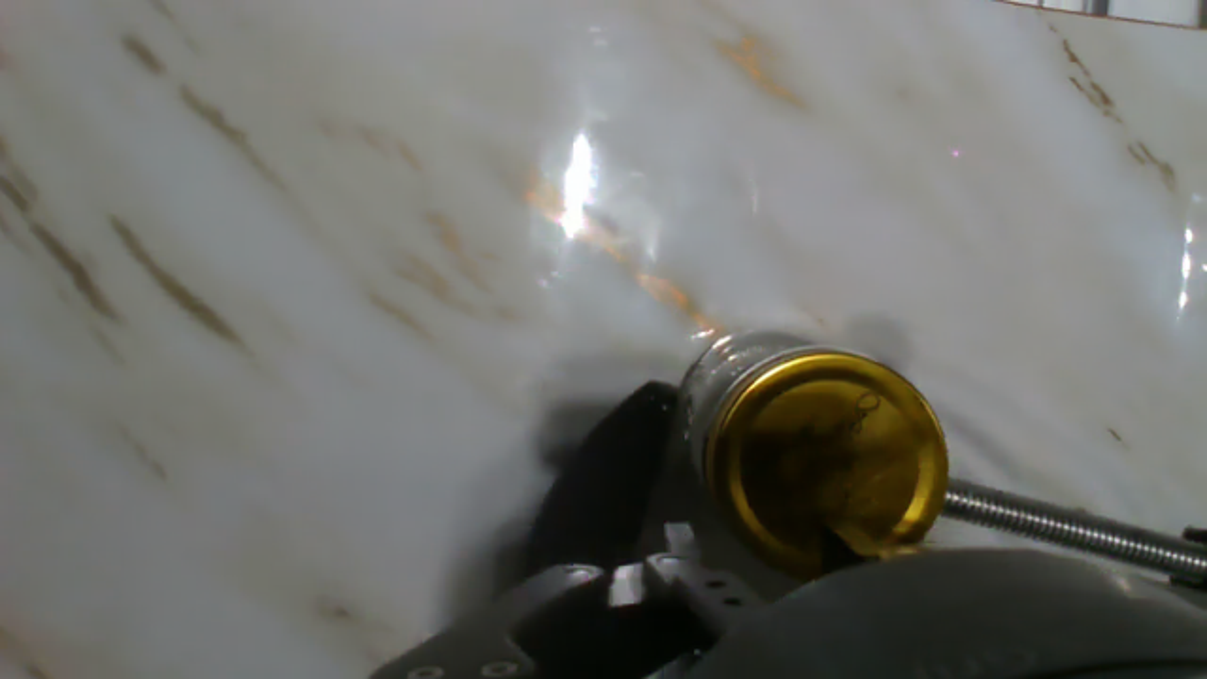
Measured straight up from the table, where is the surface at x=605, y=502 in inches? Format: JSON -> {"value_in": 0.7}
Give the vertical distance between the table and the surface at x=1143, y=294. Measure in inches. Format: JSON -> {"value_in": 0.0}
